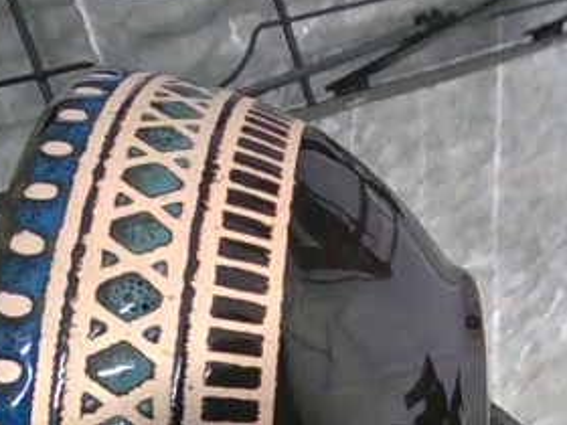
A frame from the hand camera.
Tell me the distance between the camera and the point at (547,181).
39.8 cm.
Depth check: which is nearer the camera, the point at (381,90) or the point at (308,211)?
The point at (308,211).
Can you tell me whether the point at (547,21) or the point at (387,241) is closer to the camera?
The point at (387,241).
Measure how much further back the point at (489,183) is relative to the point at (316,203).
27.1 cm.
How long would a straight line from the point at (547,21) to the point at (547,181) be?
7.5 cm.
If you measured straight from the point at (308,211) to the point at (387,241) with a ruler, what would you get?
1.3 cm.
